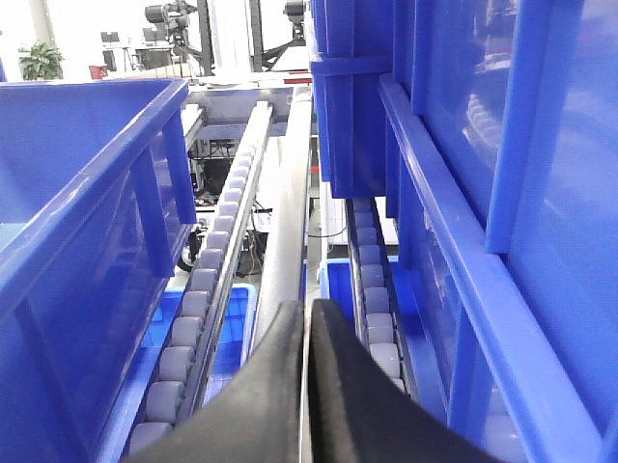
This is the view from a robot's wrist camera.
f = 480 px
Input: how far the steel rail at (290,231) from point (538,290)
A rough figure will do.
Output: 34 centimeters
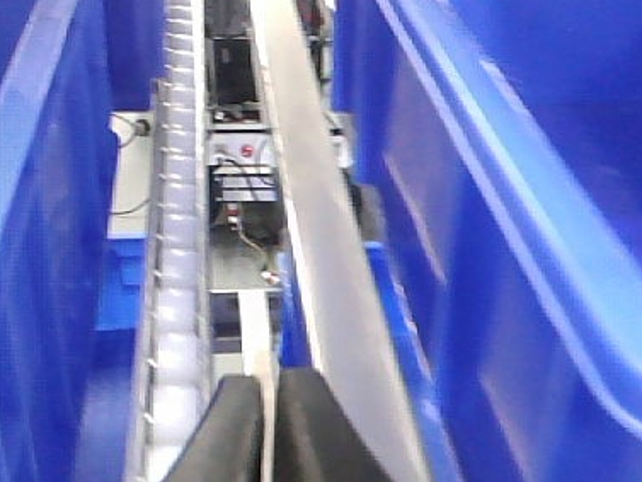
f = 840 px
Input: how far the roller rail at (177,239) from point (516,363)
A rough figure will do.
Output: 28 centimeters
